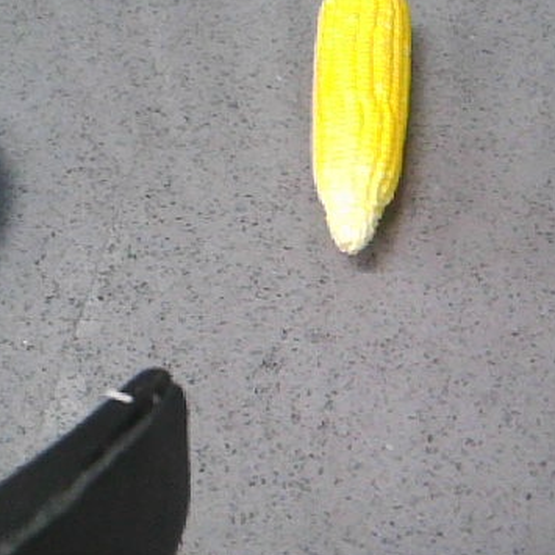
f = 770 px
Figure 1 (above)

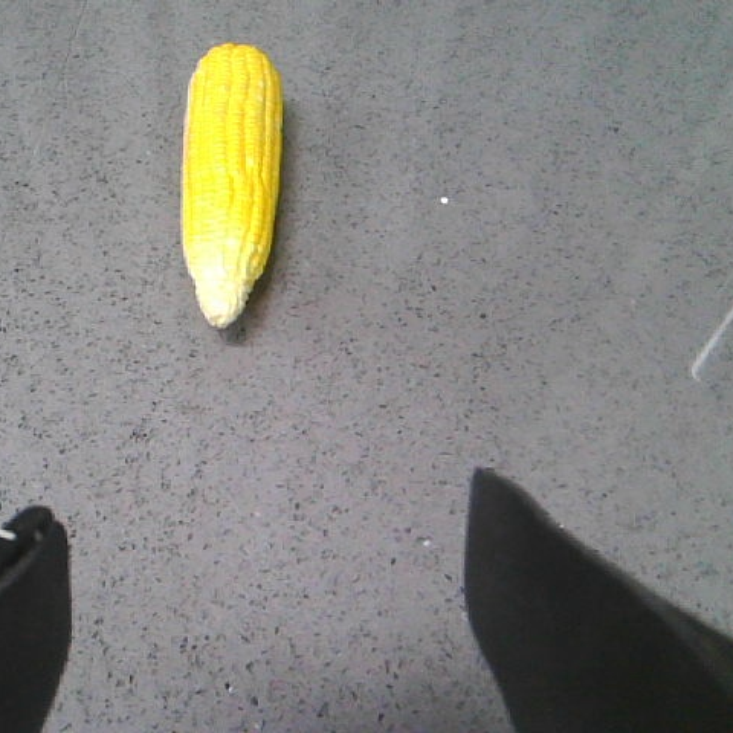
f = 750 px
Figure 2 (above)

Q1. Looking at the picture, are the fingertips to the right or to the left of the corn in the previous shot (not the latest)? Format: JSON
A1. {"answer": "right"}

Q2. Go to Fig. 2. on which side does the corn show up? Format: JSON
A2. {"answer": "left"}

